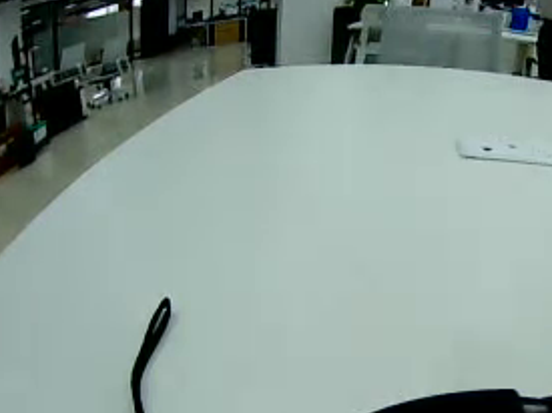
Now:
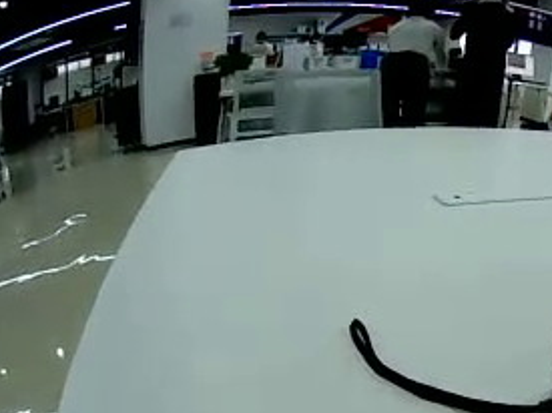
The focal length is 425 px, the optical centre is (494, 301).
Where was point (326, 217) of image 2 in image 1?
[300, 150]
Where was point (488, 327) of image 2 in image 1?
[345, 362]
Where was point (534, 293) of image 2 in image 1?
[486, 315]
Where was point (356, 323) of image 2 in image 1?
[166, 302]
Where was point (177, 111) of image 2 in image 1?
[314, 38]
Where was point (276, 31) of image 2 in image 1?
out of view
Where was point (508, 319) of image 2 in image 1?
[392, 356]
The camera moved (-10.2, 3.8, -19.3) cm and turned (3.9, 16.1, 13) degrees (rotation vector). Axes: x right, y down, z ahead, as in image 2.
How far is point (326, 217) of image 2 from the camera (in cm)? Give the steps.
Match in image 1: (300, 150)
Lens distortion: too large to triangulate
Depth by eye ≈ 50.1 cm
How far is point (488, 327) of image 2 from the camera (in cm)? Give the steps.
Match in image 1: (345, 362)
Lens distortion: too large to triangulate
Depth by eye ≈ 35.0 cm
